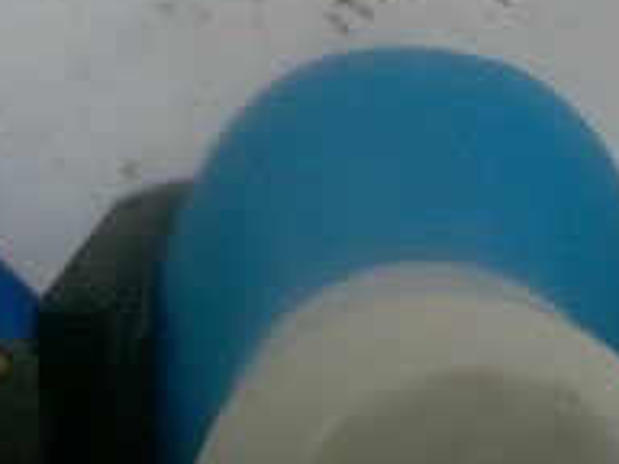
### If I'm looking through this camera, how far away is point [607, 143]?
The depth is 31.2 centimetres.

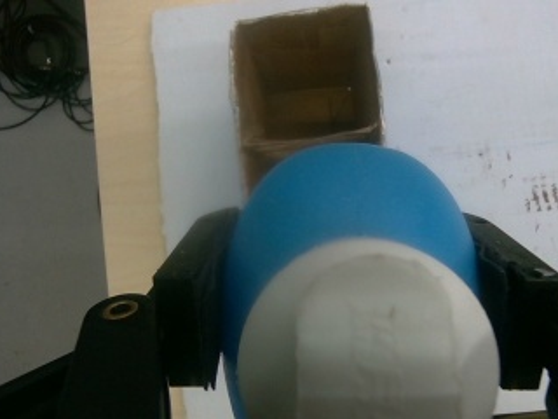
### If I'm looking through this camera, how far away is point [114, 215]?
The depth is 46.7 centimetres.

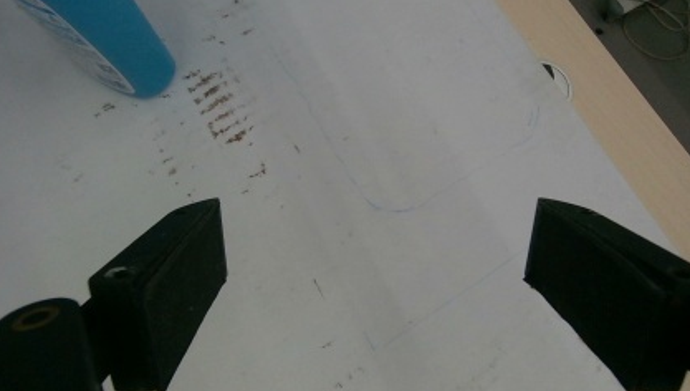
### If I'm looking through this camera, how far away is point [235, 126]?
The depth is 28.2 centimetres.

